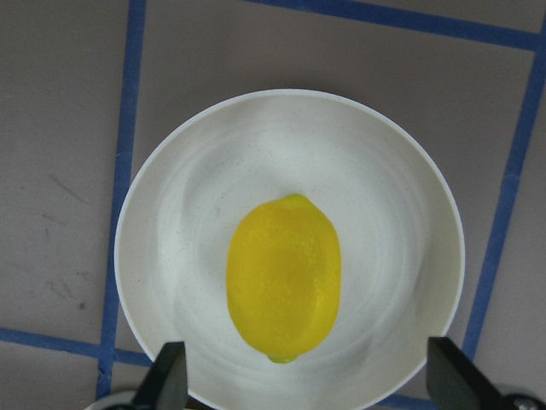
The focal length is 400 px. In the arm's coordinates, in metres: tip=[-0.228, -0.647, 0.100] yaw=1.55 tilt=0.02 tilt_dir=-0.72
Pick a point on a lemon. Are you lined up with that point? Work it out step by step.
Lemon: at (283, 277)
Where the gripper would land: (301, 318)
Gap right in the image ~ -0.008 m
Gap up in the image ~ 0.020 m
Image right, in the arm's axes = (cos(yaw), sin(yaw)) = (cos(1.55), sin(1.55)) = (0.021, 1.000)
Image up, in the arm's axes = (-sin(yaw), cos(yaw)) = (-1.000, 0.021)
Move = gap right * image right + gap up * image up = -0.008 * (0.021, 1.000) + 0.020 * (-1.000, 0.021) = (-0.020, -0.008) m
New position = tip + move = (-0.228, -0.647) + (-0.020, -0.008) = (-0.248, -0.655) m
Distance to move = sqrt((-0.020)**2 + (-0.008)**2) = 0.022 m
Lined up (within 0.02 m)? 0.022 >= 0.02, so no
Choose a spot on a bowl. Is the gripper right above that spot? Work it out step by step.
Bowl: at (260, 147)
Where the gripper would land: (301, 318)
Gap right in the image ~ -0.021 m
Gap up in the image ~ 0.084 m
Image right, in the arm's axes = (cos(yaw), sin(yaw)) = (cos(1.55), sin(1.55)) = (0.021, 1.000)
Image up, in the arm's axes = (-sin(yaw), cos(yaw)) = (-1.000, 0.021)
Move = gap right * image right + gap up * image up = -0.021 * (0.021, 1.000) + 0.084 * (-1.000, 0.021) = (-0.084, -0.019) m
New position = tip + move = (-0.228, -0.647) + (-0.084, -0.019) = (-0.312, -0.666) m
Distance to move = sqrt((-0.084)**2 + (-0.019)**2) = 0.086 m
Lined up (within 0.02 m)? 0.086 >= 0.02, so no
